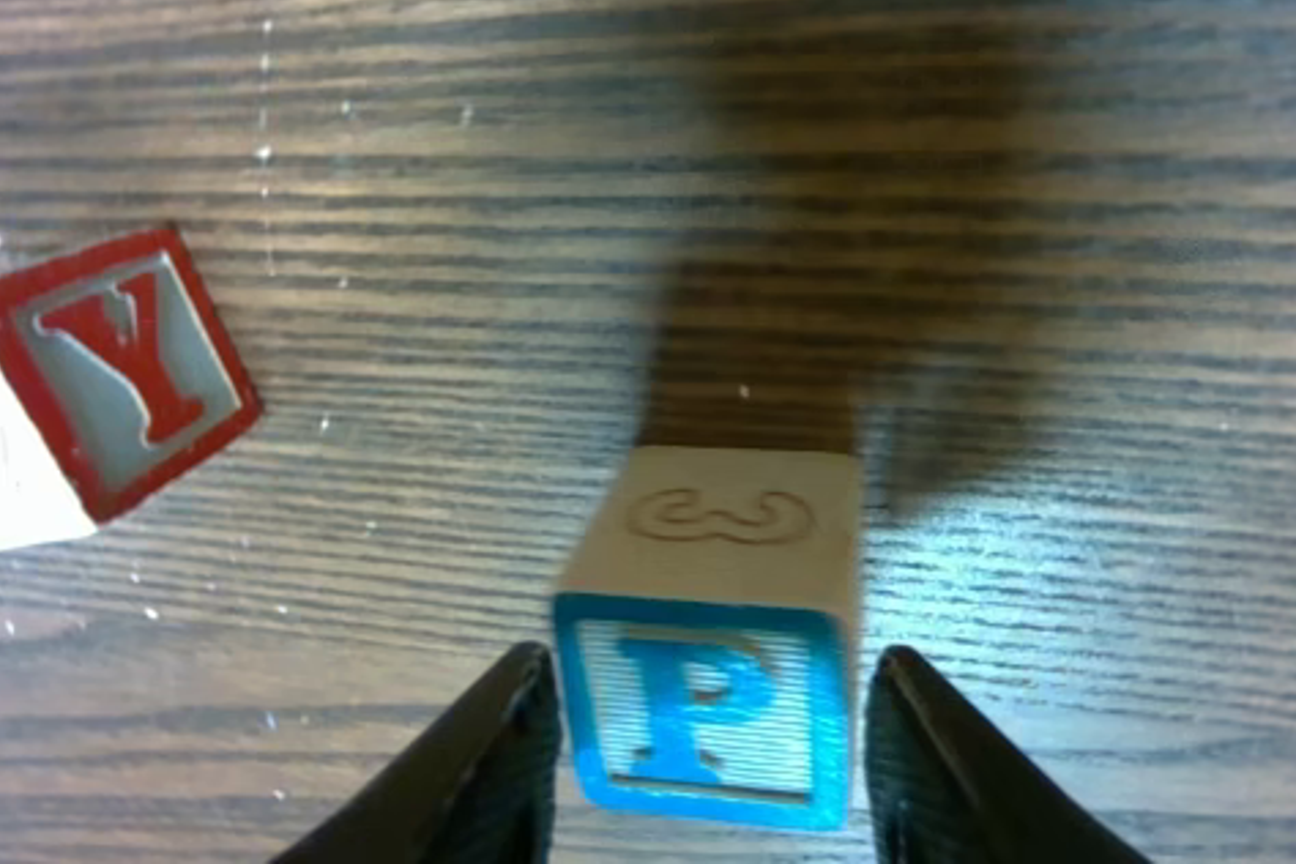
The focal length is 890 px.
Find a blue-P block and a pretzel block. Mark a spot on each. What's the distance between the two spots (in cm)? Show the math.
Blue-P block: pixel (706, 698), depth ≈ 9.0 cm
Pretzel block: pixel (706, 589), depth ≈ 8.8 cm
Offset across the image ≈ 1.2 cm
Depth offset = 9.0 − 8.8 = 0.2 cm
Straight-line distance = √(offset across the image² + depth offset²) = √(1.2² + 0.2²) = 1.2 cm
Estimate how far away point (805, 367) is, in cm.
10.5
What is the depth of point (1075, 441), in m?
0.102
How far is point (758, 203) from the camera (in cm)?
9.8
